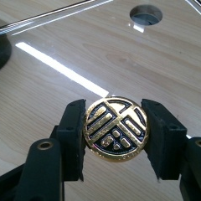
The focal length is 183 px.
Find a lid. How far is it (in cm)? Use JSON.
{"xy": [116, 129], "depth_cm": 8.6}
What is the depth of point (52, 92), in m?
0.221
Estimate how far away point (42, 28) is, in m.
0.278
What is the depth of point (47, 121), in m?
0.203
